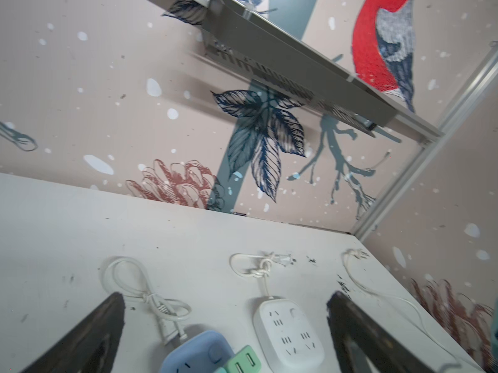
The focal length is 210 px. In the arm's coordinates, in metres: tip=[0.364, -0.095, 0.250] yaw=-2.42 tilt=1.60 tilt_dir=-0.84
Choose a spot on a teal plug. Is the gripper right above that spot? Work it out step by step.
Teal plug: at (246, 360)
Where the gripper would land: below the image
Error right in the image: about 0.091 m
Error up in the image: about 0.070 m
Image right, in the arm's axes = (cos(yaw), sin(yaw)) = (cos(-2.42), sin(-2.42)) = (-0.751, -0.661)
Image up, in the arm's axes = (-sin(yaw), cos(yaw)) = (0.661, -0.751)
Move = error right * image right + error up * image up = 0.091 * (-0.751, -0.661) + 0.070 * (0.661, -0.751) = (-0.022, -0.113) m
Goal = tip + move = (0.364, -0.095) + (-0.022, -0.113) = (0.342, -0.208) m
Length of the move = sqrt((-0.022)^2 + (-0.113)^2) = 0.115 m
Lined up (within 0.02 m)? 0.115 >= 0.02, so no
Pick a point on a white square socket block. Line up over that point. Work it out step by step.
White square socket block: at (287, 337)
Where the gripper would land: below the image
Error right in the image: about 0.191 m
Error up in the image: about 0.140 m
Image right, in the arm's axes = (cos(yaw), sin(yaw)) = (cos(-2.42), sin(-2.42)) = (-0.751, -0.661)
Image up, in the arm's axes = (-sin(yaw), cos(yaw)) = (0.661, -0.751)
Move = error right * image right + error up * image up = 0.191 * (-0.751, -0.661) + 0.140 * (0.661, -0.751) = (-0.051, -0.231) m
Goal = tip + move = (0.364, -0.095) + (-0.051, -0.231) = (0.313, -0.326) m
Length of the move = sqrt((-0.051)^2 + (-0.231)^2) = 0.237 m
Lined up before the move (within 0.02 m)? 0.237 >= 0.02, so no
